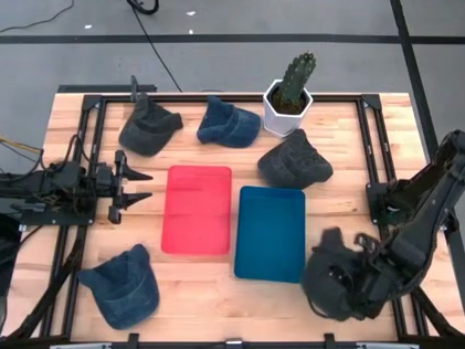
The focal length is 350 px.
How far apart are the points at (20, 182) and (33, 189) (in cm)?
4.2
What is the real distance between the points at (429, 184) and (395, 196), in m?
0.10
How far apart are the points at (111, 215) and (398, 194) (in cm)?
70.6
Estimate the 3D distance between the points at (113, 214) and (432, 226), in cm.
65.5
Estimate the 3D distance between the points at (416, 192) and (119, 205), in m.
0.72
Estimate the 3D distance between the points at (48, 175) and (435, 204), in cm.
78.4
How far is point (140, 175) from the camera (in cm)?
88.5
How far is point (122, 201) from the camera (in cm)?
83.8
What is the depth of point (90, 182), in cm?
85.5
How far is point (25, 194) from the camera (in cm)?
90.8
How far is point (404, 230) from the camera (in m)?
0.59
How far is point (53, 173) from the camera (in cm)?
78.8
